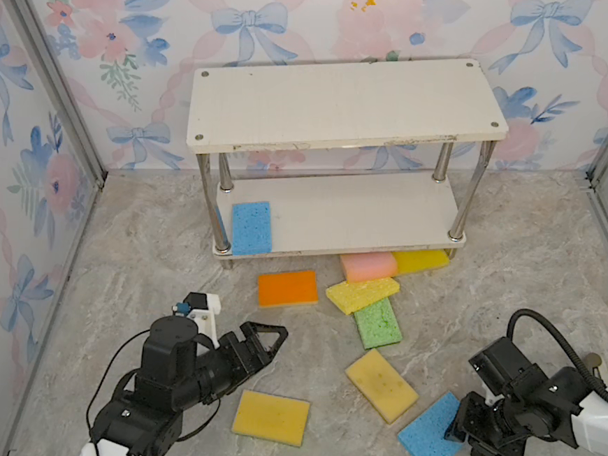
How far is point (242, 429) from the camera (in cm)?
85.3
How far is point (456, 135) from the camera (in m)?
0.809
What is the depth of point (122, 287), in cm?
104.2
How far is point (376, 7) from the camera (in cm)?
96.6
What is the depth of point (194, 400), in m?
0.665
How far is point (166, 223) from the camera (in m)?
1.135
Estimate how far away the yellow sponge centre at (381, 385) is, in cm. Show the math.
Edge pixels: (355, 359), (407, 411)
Physical size ≈ 12.1 cm
Size in the image = √((407 − 355)² + (411 − 359)²) = 74 px
Focal length ≈ 520 px
Depth = focal length × physical size ÷ size in the image = 520 × 12.1 ÷ 74 = 85.0 cm
